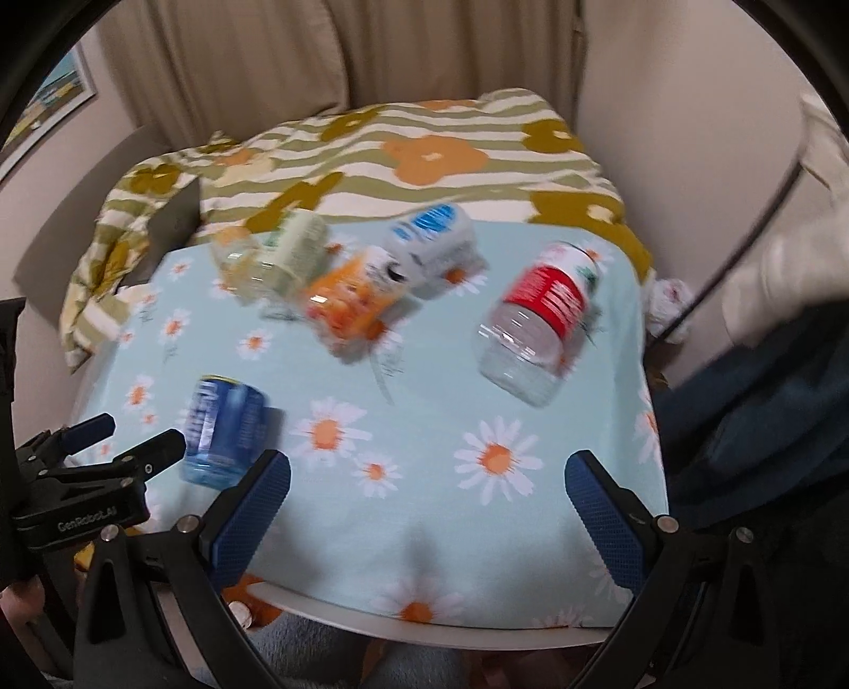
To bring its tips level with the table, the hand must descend 0.110 meters.
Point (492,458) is 0.000 meters above the table.
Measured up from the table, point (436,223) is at 0.060 meters.
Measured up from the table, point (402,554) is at 0.000 meters.
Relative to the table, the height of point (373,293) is 0.042 meters.
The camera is 0.240 meters above the table.
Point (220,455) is 0.053 meters above the table.
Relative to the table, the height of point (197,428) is 0.062 meters.
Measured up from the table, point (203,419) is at 0.061 meters.
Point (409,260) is 0.049 meters above the table.
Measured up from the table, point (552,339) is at 0.048 meters.
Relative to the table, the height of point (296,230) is 0.058 meters.
